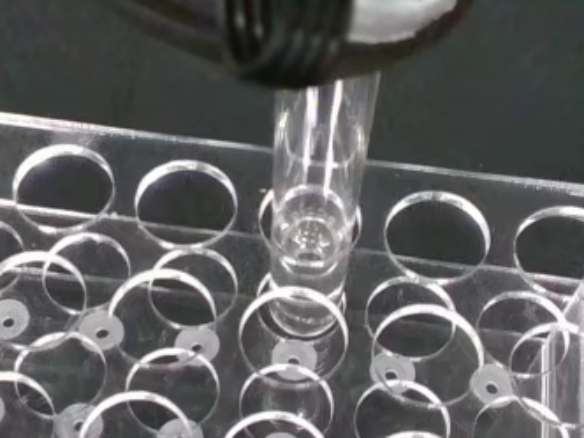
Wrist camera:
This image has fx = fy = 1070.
farther item, the tube at (317, 176) vs pixel (431, 240) = pixel (431, 240)
pixel (503, 243) range from camera (millimetres) = 220
est. distance the tube at (317, 176) to pixel (81, 354) (millimetres) = 96
closest to lens, pixel (477, 58) or pixel (166, 350) = pixel (166, 350)
distance from camera to pixel (94, 414) (millimetres) = 251
pixel (81, 354) distance from viewpoint (millimetres) = 258
pixel (34, 30) depth (from camera) (millimetres) = 318
